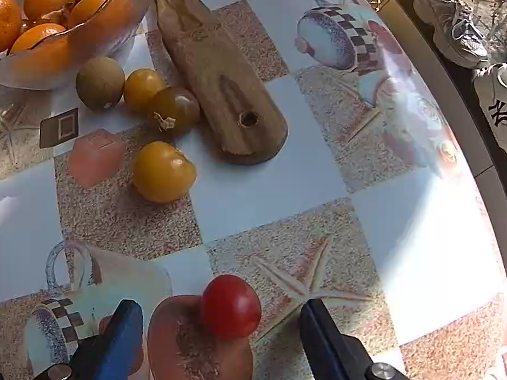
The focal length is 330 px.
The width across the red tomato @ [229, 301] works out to 23 mm.
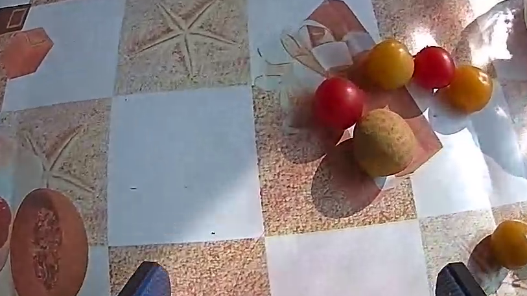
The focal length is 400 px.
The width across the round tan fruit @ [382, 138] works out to 25 mm.
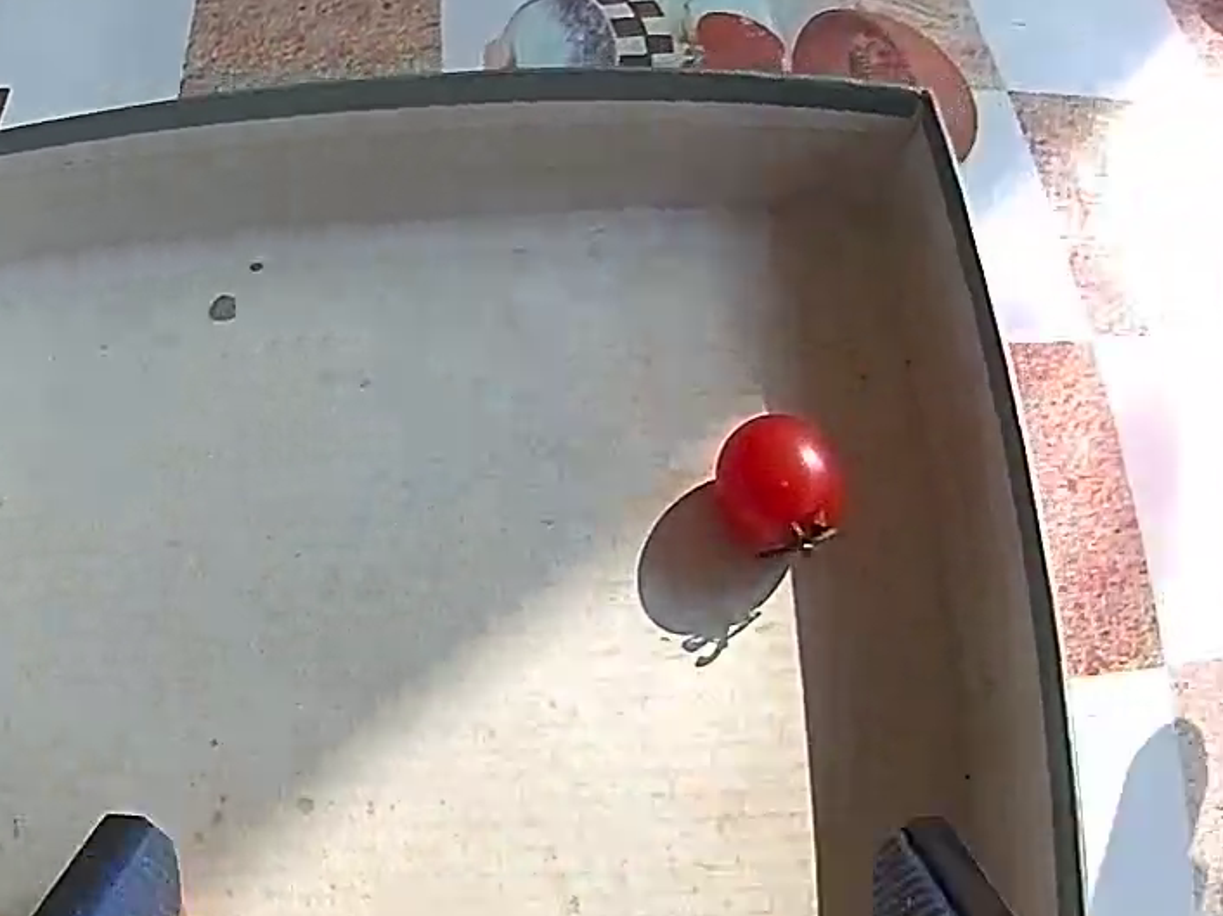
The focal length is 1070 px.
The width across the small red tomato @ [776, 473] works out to 21 mm.
